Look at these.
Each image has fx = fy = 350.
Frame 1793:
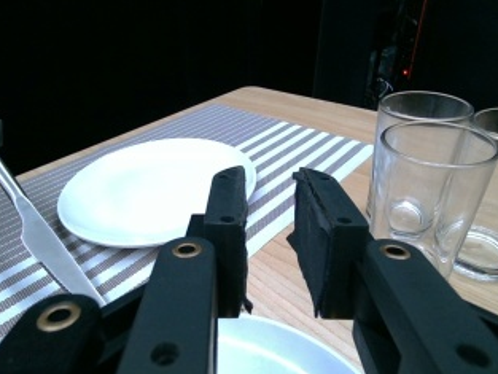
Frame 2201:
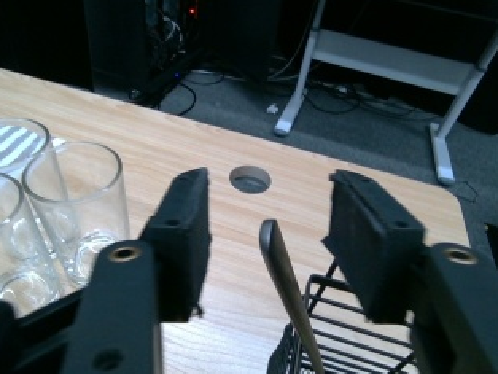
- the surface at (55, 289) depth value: 26.2 cm
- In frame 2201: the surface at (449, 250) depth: 7.2 cm
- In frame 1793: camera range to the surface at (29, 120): 105.5 cm
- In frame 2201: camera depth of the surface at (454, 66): 154.6 cm
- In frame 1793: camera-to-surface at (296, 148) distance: 44.3 cm
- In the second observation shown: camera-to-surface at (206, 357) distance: 25.7 cm
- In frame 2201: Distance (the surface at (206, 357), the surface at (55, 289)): 12.7 cm
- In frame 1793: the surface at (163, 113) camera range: 138.2 cm
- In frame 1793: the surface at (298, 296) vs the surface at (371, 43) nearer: The surface at (298, 296)
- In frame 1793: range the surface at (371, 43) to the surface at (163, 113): 88.7 cm
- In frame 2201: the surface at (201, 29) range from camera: 191.9 cm
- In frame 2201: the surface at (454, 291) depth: 6.0 cm
